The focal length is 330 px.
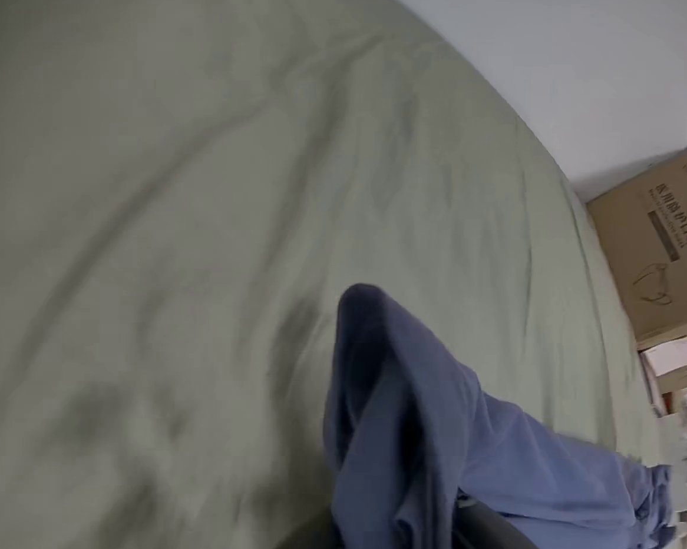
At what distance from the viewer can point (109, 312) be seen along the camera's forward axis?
9.6cm

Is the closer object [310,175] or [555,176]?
[310,175]

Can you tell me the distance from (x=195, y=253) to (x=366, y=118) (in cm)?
17.7

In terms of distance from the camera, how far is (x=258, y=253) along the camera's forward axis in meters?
0.139

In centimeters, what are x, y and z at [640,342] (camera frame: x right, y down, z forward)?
(77.5, 14.2, 63.2)

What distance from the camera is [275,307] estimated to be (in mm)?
131

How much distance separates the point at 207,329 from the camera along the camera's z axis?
0.371 ft

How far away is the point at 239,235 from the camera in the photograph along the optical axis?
13.7 centimetres

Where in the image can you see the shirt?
(448, 472)

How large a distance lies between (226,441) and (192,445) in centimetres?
1.2

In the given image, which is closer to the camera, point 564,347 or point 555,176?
point 564,347

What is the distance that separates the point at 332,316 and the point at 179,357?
66mm

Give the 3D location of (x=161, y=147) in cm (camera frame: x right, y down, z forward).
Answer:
(-8.2, -6.0, 13.4)

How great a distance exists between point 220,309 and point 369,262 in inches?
3.22

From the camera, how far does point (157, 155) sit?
0.430ft

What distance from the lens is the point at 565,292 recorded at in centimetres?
35.5

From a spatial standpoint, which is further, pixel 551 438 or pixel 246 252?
pixel 551 438

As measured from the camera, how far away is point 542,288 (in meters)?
0.309
